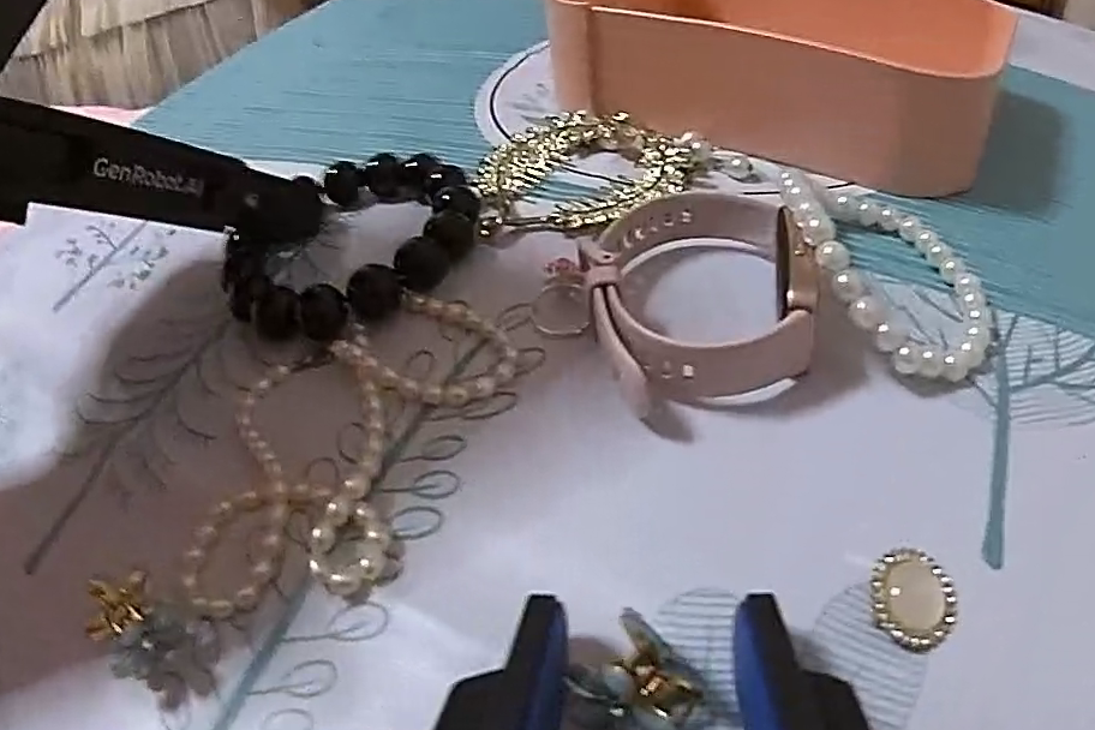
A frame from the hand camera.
The pink tray at x=842, y=71 would end up on which side, left or right, if the picture were turned through 360°?
right
If the camera pans left, will the pink tray at x=842, y=71 drift toward the middle of the frame?
no
